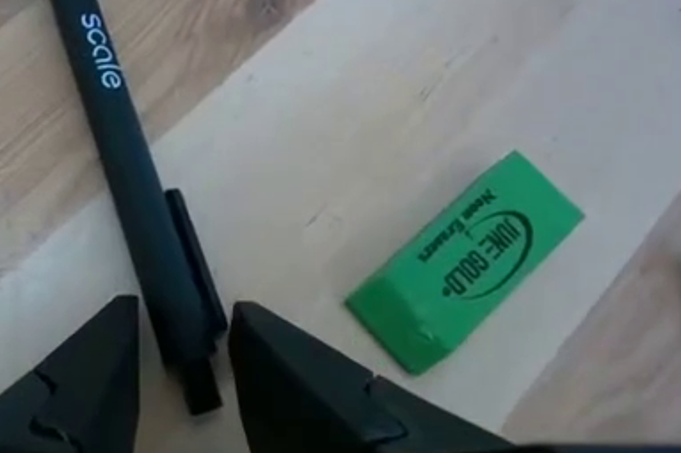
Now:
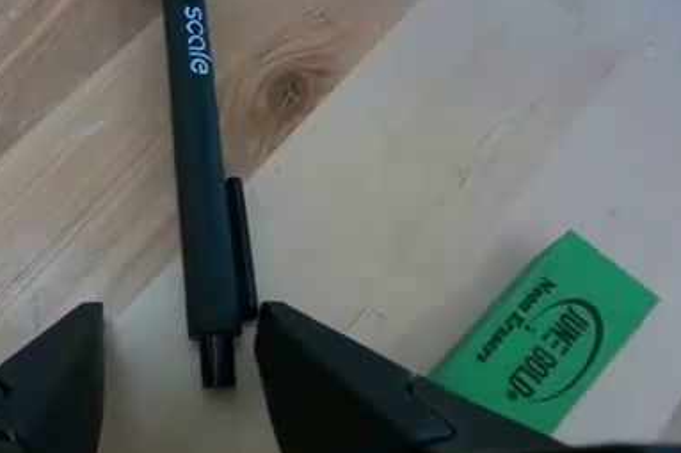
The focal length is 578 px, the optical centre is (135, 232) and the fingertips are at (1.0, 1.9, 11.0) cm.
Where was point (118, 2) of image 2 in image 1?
out of view
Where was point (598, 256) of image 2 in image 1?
[536, 174]
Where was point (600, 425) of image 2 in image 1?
[520, 325]
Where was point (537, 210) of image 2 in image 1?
[489, 132]
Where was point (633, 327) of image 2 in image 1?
[559, 239]
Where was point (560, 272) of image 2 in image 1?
[502, 187]
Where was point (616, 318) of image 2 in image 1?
[545, 230]
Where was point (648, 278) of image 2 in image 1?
[577, 196]
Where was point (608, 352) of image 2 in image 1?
[535, 259]
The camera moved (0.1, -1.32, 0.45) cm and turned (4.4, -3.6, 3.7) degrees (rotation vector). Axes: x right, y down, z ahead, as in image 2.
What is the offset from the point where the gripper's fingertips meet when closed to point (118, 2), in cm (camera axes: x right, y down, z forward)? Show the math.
In image 1: out of view, so can't triangulate
Depth by eye ≈ 14.0 cm
Right of the camera = (x - centre x) · depth / focal length = (118 - 135) · 14.0 / 578 = -0.4 cm
Down from the camera = (y - centre y) · depth / focal length = (2 - 232) · 14.0 / 578 = -5.6 cm
Offset = (right, down, depth) - fingertips = (-0.4, -5.6, 14.0) - (1.0, 1.9, 11.0) = (-1.4, -7.5, 3.0) cm
Is that point where the fingertips would close? no
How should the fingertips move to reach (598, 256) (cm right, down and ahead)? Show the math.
In image 1: (536, 174)
Lens distortion: small
Corrected for the turn = (536, 174) rotated by (-4.4, 3.6, -3.7) degrees = (586, 189)
Disparity in y = 189 - 256 = -67 px
Pixels from centre = 189 - 232 = -43 px
Depth = (focal length · move down - pixels from centre · move ahead) / disparity = (578 · (-1.32) - (-43) · 0.45) / (-67) = (-762.96 - (-19.35)) / (-67) = -743.61 / (-67) = 11.1 cm
Right of the camera = (x - centre x) · depth / focal length = (598 - 135) · 11.1 / 578 = 8.9 cm
Down from the camera = (y - centre y) · depth / focal length = (256 - 232) · 11.1 / 578 = 0.5 cm
Offset = (right, down, depth) - fingertips = (8.9, 0.5, 11.1) - (1.0, 1.9, 11.0) = (7.9, -1.4, 0.1) cm
Is that point where the fingertips would close? no
